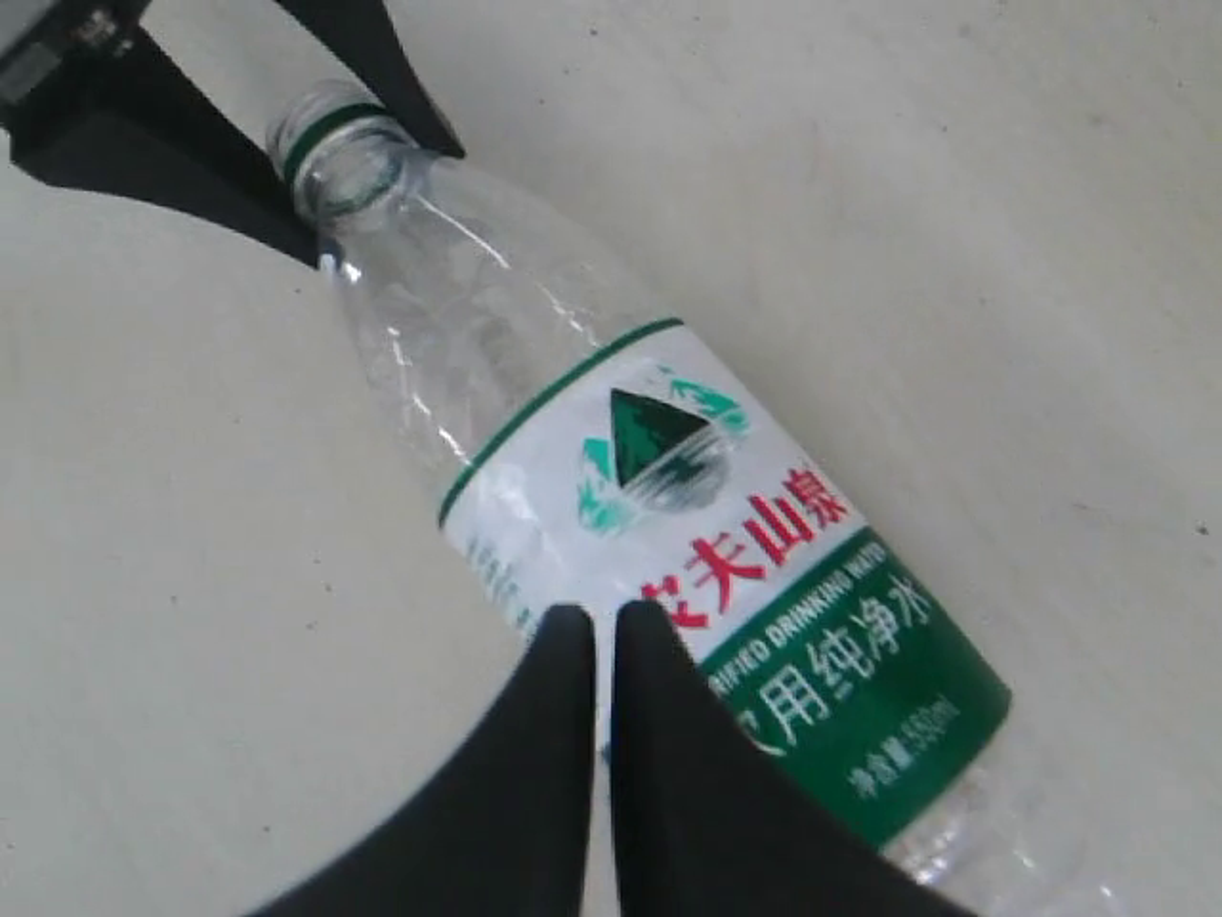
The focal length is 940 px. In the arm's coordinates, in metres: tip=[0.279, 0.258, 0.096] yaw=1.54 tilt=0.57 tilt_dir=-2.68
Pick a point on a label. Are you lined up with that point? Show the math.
Label: at (642, 482)
Going straight down, the gripper lands at: (669, 641)
Offset right in the image ≈ -0.005 m
Offset up in the image ≈ 0.027 m
Image right, in the arm's axes = (cos(yaw), sin(yaw)) = (cos(1.54), sin(1.54)) = (0.031, 1.000)
Image up, in the arm's axes = (-sin(yaw), cos(yaw)) = (-1.000, 0.031)
Move = offset right · image right + offset up · image up = -0.005 · (0.031, 1.000) + 0.027 · (-1.000, 0.031) = (-0.027, -0.004) m
Target = tip + move = (0.279, 0.258) + (-0.027, -0.004) = (0.252, 0.254) m
Distance to move = √((-0.027)² + (-0.004)²) = 0.027 m
Lined up (within 0.02 m)? 0.027 ≥ 0.02, so no
